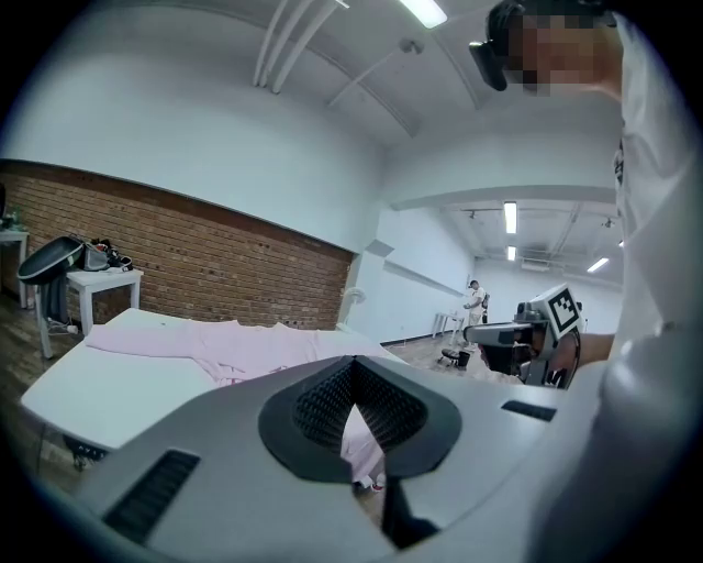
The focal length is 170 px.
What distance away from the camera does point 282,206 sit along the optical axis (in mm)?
1434

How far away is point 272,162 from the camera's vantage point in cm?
128.3

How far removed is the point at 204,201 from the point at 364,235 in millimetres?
1727

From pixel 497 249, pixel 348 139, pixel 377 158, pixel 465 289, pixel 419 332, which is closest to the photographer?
pixel 348 139

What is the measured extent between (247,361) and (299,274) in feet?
4.595

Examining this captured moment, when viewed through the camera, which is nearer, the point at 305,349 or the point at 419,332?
the point at 305,349

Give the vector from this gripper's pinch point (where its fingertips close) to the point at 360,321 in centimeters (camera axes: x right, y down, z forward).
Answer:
(10.2, 53.5, 207.0)

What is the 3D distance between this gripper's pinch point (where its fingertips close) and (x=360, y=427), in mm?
368

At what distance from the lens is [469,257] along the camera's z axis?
17.349ft

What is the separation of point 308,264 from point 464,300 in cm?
578.3

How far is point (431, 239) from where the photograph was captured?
10.793 feet

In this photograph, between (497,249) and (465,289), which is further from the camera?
(465,289)

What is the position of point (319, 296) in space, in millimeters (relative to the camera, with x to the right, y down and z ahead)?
(-402, 224, 1968)

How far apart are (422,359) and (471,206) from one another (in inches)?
125.56

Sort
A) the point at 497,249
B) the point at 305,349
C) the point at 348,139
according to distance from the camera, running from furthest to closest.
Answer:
the point at 497,249, the point at 348,139, the point at 305,349

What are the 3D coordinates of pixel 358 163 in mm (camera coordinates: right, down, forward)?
(77, -1457, 1875)

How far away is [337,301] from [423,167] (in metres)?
1.973

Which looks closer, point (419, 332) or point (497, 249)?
point (419, 332)

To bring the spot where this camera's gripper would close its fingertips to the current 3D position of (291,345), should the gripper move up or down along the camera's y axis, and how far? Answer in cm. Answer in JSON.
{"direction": "down", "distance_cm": 22.5}

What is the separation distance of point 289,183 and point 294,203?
0.213m

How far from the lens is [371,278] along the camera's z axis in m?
2.204

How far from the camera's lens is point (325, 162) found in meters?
1.606

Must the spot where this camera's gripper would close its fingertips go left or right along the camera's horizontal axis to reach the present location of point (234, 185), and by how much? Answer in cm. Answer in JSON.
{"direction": "left", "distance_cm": 100.8}

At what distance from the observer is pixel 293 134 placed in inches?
52.22

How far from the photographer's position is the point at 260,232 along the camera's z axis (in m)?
1.455

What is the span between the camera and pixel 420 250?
3072 mm

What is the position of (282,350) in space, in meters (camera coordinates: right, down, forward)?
(-0.264, 0.276, 0.575)
